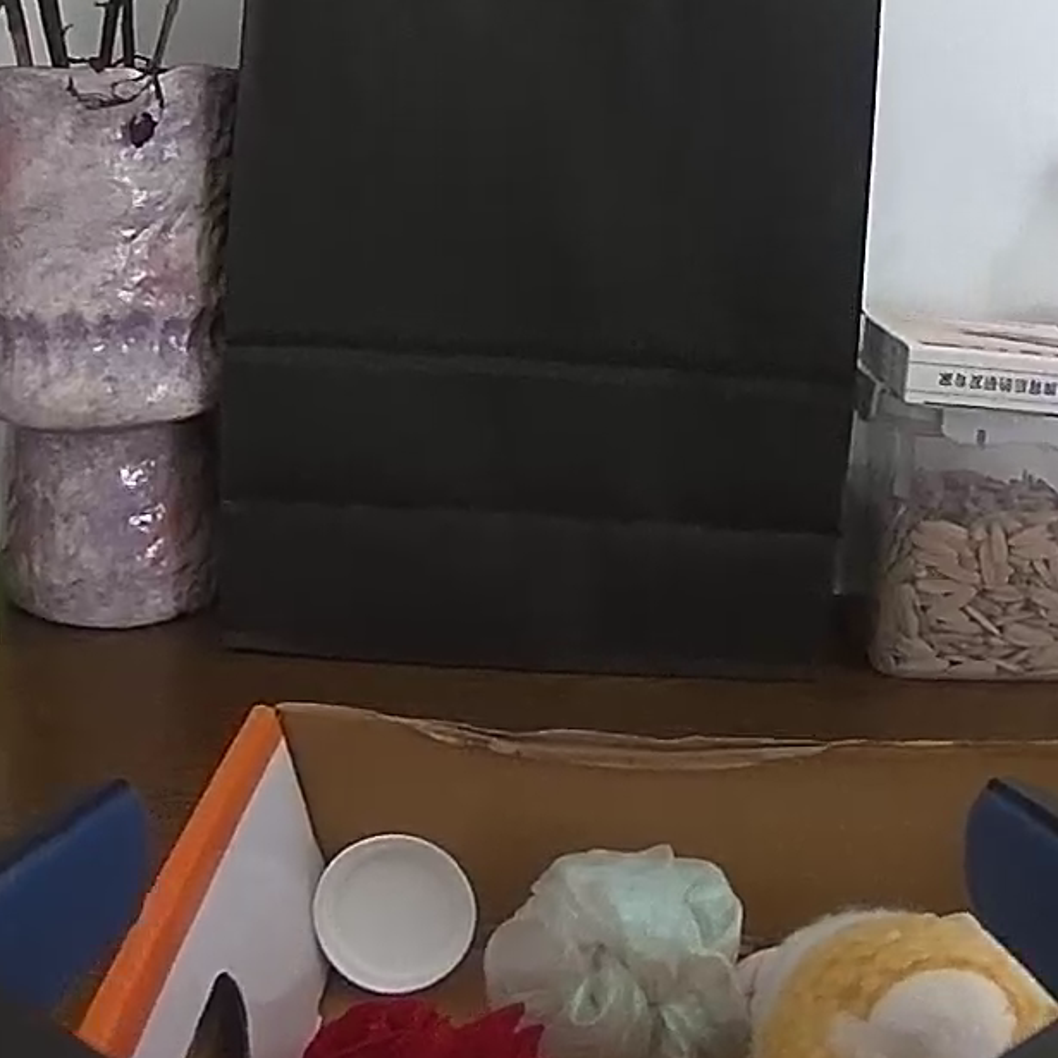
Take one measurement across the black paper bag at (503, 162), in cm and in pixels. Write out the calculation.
Actual size ≈ 24.7 cm
Endpoints: (236, 144), (865, 188)
Apparent size = √((865 − 236)² + (188 − 144)²) = 631 px
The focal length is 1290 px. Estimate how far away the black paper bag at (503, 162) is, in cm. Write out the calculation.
Distance = focal length × actual size ÷ apparent size = 1290 × 24.7 ÷ 631 = 50.5 cm
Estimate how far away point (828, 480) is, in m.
0.507
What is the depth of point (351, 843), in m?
0.330
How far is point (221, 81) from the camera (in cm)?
50.1
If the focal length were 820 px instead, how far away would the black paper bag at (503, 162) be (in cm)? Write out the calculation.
Distance = focal length × actual size ÷ apparent size = 820 × 24.7 ÷ 631 = 32.1 cm
